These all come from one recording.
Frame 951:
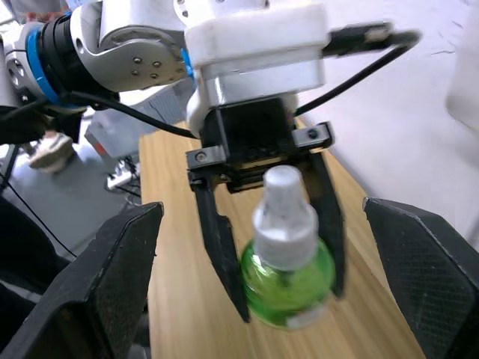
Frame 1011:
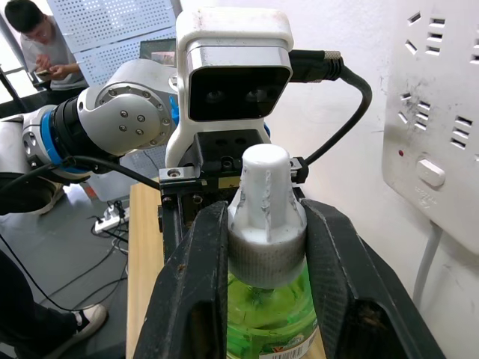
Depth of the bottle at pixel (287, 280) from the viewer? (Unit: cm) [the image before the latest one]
11.9 cm

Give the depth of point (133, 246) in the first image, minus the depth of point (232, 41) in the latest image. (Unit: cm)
-3.7 cm

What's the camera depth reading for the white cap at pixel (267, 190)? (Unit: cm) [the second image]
8.1 cm

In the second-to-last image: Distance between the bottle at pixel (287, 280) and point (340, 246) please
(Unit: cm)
3.6 cm

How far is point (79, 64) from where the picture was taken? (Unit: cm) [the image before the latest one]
20.0 cm

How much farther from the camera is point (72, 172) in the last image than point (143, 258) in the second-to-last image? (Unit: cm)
16.6 cm

